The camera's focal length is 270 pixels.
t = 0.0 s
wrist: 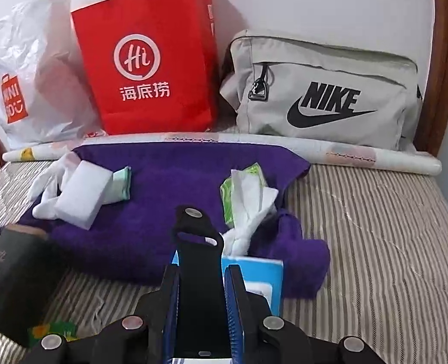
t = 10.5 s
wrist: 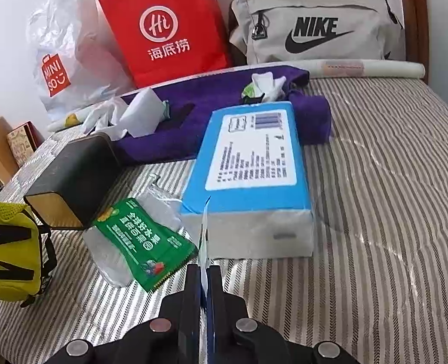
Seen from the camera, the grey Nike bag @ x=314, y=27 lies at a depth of 422 mm.
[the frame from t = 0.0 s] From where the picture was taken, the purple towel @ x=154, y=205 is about 333 mm away.
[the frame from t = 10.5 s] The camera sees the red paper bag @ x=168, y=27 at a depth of 487 mm.
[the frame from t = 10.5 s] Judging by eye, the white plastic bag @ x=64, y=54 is 473 mm from the camera.
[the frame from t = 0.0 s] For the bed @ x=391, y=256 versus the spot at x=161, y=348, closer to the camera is the spot at x=161, y=348.
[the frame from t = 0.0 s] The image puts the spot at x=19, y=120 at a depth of 407 mm.
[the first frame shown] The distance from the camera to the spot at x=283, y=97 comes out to 384 mm.
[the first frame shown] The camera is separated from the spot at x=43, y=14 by 333 mm.
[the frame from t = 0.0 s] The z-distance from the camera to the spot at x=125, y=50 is 387 mm.
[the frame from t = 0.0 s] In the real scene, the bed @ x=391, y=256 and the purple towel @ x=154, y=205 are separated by 301 mm, point to point.
